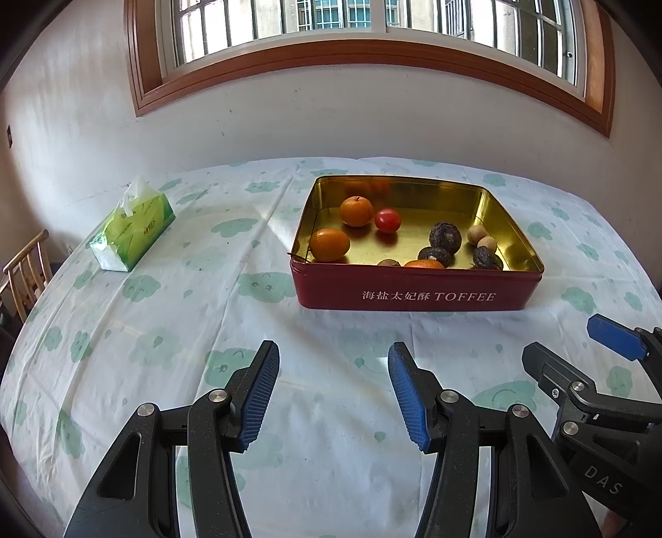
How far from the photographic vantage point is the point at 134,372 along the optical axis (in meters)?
0.175

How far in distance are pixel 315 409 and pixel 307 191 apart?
0.328m

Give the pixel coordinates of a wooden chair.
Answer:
[25,269]

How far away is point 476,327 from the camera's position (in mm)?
199

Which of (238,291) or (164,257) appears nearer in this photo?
(238,291)

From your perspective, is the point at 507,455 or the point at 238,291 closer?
the point at 507,455

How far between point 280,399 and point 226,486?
0.134 metres

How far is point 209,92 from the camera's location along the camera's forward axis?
498mm

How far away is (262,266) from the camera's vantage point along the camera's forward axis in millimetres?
268

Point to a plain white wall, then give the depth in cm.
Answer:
(331, 116), 53.8 cm

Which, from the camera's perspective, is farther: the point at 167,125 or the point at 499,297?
the point at 167,125

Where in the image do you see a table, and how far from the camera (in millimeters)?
[206, 331], 210 millimeters

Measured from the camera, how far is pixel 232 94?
0.506 m

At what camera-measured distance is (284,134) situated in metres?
0.583

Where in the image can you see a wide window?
[372,25]

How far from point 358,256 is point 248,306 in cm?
12.6

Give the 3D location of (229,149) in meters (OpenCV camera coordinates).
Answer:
(-0.299, -0.377, 0.622)

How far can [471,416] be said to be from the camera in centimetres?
6.2

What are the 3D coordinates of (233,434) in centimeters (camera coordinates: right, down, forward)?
(-3.0, 4.6, 6.1)

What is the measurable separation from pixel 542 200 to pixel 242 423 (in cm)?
60.1

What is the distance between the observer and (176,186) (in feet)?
1.582
